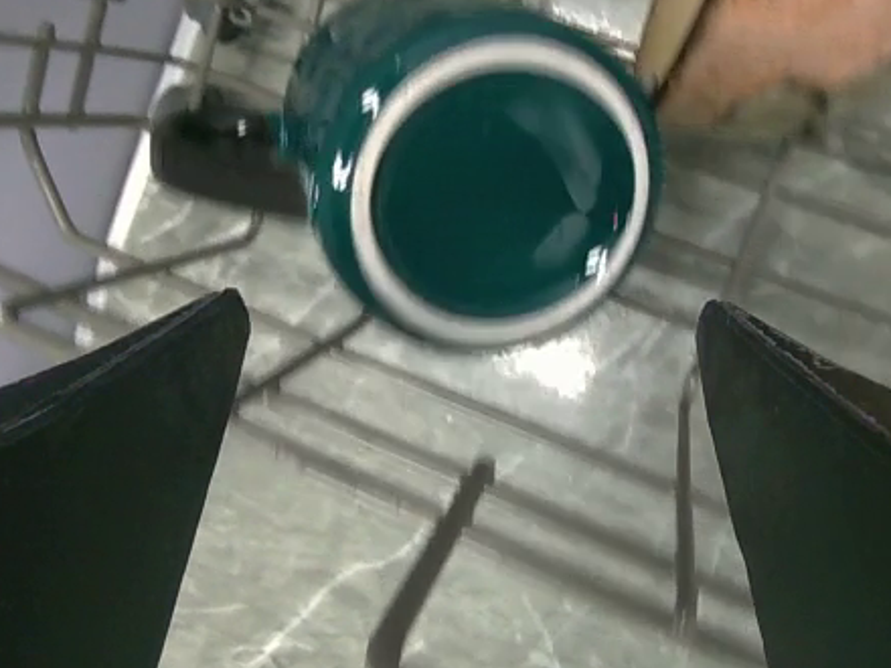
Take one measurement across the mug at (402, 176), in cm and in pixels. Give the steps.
Real span ≈ 7.1 cm
Edges: (339, 276), (512, 3)
Span in the image = √((512 − 339)² + (276 − 3)²) = 323 px
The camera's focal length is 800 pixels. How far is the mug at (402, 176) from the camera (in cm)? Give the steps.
Distance from the camera = focal length × real span / span in the image = 800 × 7.1 / 323 = 17.6 cm
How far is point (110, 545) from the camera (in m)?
0.100
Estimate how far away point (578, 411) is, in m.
0.320
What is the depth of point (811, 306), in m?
0.297
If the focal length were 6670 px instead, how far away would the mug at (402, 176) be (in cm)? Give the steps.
Distance from the camera = focal length × real span / span in the image = 6670 × 7.1 / 323 = 146.6 cm
